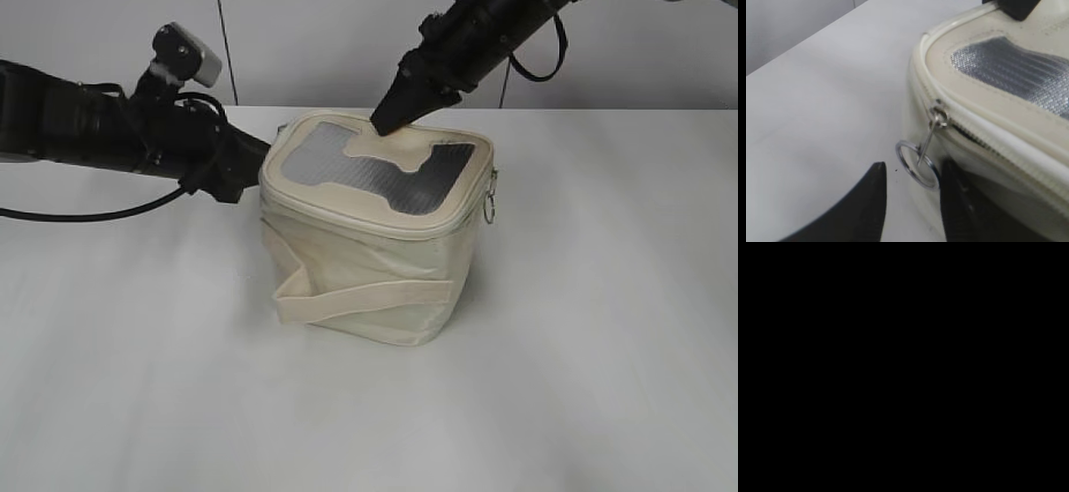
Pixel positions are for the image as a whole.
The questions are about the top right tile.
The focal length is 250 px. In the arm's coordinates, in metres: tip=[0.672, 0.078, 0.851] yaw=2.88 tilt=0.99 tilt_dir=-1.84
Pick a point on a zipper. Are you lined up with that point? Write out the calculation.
Zipper: at (988, 138)
Where the gripper would land if lowered vertically: (908, 228)
Offset right in the picture ≈ 0.025 m
Offset up in the picture ≈ 0.004 m
Picture right, in the arm's axes = (cos(yaw), sin(yaw)) = (cos(2.88), sin(2.88)) = (-0.966, 0.259)
Picture up, in the arm's axes = (-sin(yaw), cos(yaw)) = (-0.259, -0.966)
Move = offset right × picture right + offset up × picture up = 0.025 × (-0.966, 0.259) + 0.004 × (-0.259, -0.966) = (-0.025, 0.003) m
Goal = tip + move = (0.672, 0.078) + (-0.025, 0.003) = (0.647, 0.081) m
Distance to move = √((-0.025)² + 0.003²) = 0.025 m
Lined up (within 0.02 m)? 0.025 ≥ 0.02, so no
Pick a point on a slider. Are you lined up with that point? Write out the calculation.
Slider: at (937, 118)
Where the gripper would land if lowered vertically: (908, 228)
Offset right in the picture ≈ 0.009 m
Offset up in the picture ≈ 0.018 m
Picture right, in the arm's axes = (cos(yaw), sin(yaw)) = (cos(2.88), sin(2.88)) = (-0.966, 0.259)
Picture up, in the arm's axes = (-sin(yaw), cos(yaw)) = (-0.259, -0.966)
Move = offset right × picture right + offset up × picture up = 0.009 × (-0.966, 0.259) + 0.018 × (-0.259, -0.966) = (-0.013, -0.015) m
Goal = tip + move = (0.672, 0.078) + (-0.013, -0.015) = (0.659, 0.063) m
Distance to move = √((-0.013)² + (-0.015)²) = 0.01985 m
Lined up (within 0.02 m)? 0.01985 < 0.02, so yes
